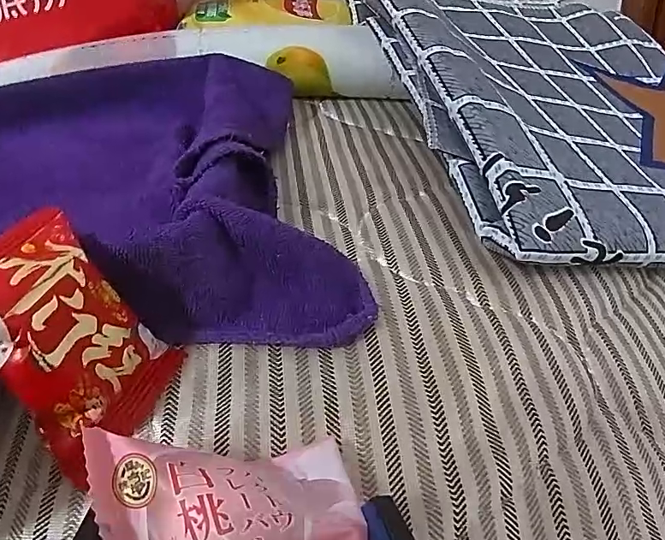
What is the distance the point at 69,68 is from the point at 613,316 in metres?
0.332

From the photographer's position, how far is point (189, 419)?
5.55 inches

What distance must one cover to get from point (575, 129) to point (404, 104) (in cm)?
12.3

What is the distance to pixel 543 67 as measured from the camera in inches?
12.73

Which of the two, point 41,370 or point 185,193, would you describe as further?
point 185,193

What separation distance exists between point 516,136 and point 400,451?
6.03 inches

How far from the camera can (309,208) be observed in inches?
9.19

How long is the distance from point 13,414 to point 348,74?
0.921ft

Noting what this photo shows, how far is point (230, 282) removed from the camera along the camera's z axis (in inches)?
6.23

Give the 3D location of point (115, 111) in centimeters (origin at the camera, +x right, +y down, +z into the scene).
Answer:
(-12.8, -10.3, 29.6)

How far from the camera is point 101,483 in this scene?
3.56 inches

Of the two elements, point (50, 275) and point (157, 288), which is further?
point (157, 288)

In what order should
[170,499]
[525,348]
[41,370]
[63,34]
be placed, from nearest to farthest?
[170,499]
[41,370]
[525,348]
[63,34]

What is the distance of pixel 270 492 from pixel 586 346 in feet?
0.449

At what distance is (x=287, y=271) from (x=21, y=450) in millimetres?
98

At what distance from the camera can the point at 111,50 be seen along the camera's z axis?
303 millimetres

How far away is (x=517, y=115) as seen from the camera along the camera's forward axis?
0.787 ft

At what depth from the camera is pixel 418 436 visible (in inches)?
5.62

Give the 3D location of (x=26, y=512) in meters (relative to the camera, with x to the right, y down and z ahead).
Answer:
(-0.080, 0.062, 0.111)

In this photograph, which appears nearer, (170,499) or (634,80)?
(170,499)

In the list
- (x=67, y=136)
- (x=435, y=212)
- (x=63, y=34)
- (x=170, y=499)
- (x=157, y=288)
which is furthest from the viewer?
(x=63, y=34)

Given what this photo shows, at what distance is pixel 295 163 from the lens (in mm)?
268

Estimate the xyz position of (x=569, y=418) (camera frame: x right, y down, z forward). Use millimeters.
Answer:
(77, 43, 152)
